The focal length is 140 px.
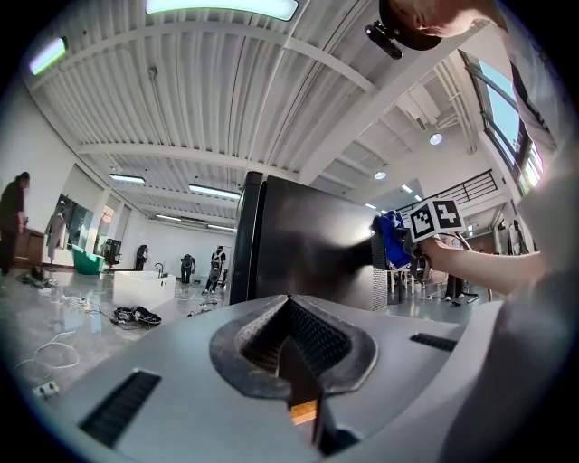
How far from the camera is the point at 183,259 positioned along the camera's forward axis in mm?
3894

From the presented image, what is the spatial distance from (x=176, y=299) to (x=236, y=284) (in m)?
3.861

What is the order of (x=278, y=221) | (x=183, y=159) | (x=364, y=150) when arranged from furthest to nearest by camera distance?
(x=364, y=150)
(x=183, y=159)
(x=278, y=221)

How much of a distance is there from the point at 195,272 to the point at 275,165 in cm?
429.9

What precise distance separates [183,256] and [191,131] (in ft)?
13.070

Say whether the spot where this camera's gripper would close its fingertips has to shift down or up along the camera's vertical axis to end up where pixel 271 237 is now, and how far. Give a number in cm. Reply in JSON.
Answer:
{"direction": "up", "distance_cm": 3.9}

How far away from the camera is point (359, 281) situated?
278 mm

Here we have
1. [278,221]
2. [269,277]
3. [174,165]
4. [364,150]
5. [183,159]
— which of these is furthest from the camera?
[364,150]

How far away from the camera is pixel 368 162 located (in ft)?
13.863

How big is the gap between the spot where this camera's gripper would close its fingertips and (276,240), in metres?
0.128

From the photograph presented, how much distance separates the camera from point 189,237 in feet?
13.613

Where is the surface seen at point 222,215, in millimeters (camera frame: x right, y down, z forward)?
(-2353, -468, 4614)

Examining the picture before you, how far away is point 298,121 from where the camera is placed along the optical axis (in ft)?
5.299

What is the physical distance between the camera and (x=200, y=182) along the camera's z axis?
3.054 meters

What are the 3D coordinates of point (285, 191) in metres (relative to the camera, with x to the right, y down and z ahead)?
(-0.005, -0.074, 0.264)

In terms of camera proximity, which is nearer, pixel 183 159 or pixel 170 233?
pixel 183 159

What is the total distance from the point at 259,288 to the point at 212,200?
4322 mm

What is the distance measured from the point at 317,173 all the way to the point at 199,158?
83.70 inches

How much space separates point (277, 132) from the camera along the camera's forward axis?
1811 millimetres

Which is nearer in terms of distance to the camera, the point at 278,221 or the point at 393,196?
the point at 278,221

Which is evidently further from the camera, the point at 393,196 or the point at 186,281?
the point at 393,196

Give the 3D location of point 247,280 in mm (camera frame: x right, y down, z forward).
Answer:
(-62, 80, 198)

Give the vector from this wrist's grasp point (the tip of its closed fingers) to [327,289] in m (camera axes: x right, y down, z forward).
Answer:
(0.068, 0.063, 0.132)

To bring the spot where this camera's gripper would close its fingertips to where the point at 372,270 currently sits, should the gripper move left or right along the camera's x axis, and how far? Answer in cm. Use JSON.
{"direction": "right", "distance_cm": 20.2}

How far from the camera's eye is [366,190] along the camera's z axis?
5.591 meters

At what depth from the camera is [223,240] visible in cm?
452.3

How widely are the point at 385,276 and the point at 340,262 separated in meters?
0.179
